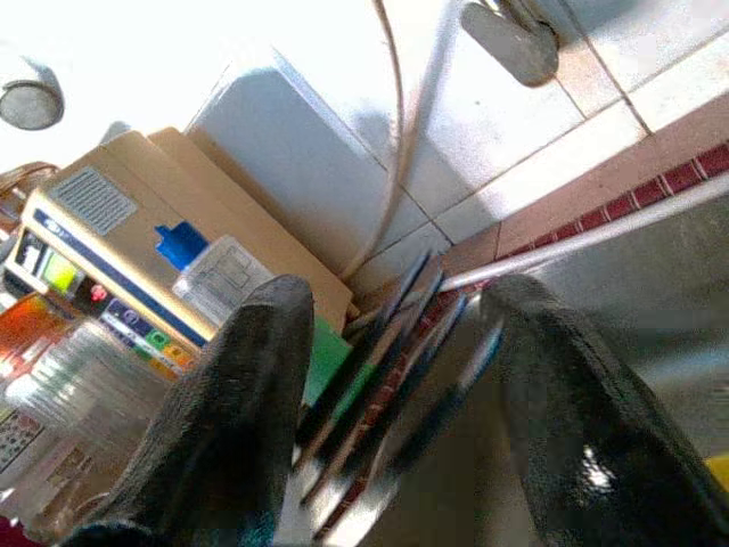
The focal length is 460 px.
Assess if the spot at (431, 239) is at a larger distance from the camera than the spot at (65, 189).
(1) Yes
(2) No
1
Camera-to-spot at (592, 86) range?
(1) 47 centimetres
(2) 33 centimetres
2
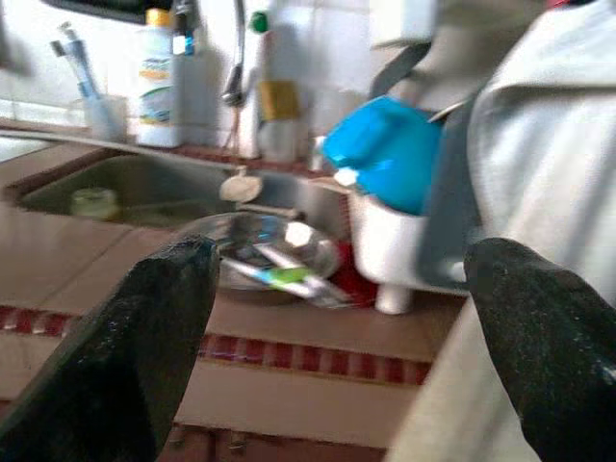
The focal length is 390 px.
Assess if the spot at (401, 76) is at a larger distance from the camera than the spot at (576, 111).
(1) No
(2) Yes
2
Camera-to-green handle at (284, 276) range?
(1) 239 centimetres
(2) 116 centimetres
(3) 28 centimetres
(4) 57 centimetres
3
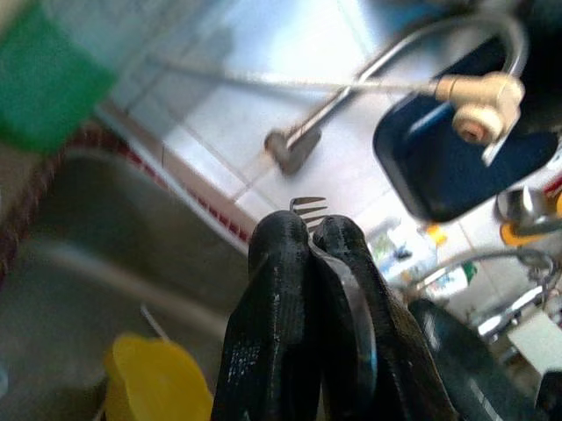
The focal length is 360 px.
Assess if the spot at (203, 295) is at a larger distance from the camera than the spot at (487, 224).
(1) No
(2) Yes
1
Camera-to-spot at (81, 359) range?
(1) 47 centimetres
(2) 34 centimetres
2
